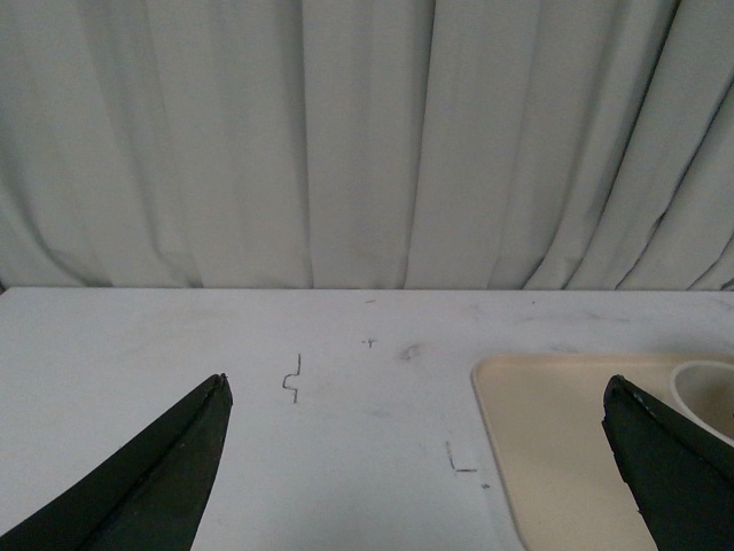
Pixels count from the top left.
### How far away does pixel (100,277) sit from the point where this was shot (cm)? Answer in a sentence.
The distance from the camera to pixel (100,277) is 60.3 centimeters.

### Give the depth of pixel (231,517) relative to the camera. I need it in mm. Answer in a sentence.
The distance between the lens and pixel (231,517) is 333 millimeters.

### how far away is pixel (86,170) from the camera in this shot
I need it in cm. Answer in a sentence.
Pixel (86,170) has a depth from the camera of 48.7 centimeters.

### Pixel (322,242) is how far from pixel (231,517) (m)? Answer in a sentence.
Going straight from pixel (231,517) to pixel (322,242) covers 0.316 meters.

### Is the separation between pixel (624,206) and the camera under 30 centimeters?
no

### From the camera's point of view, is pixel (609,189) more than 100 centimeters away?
no

